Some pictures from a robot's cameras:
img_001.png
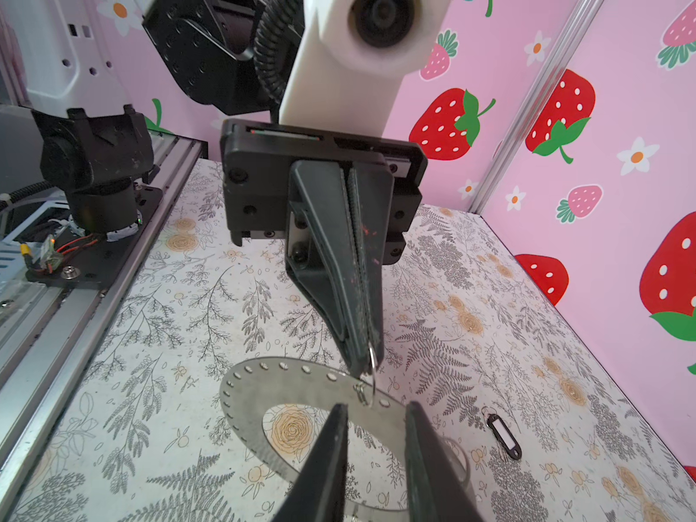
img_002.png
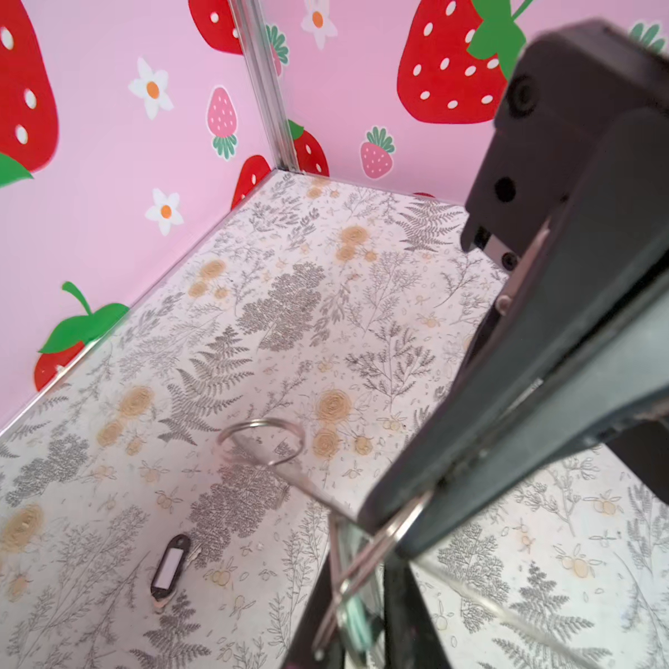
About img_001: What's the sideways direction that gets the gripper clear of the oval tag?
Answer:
left
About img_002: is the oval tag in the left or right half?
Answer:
left
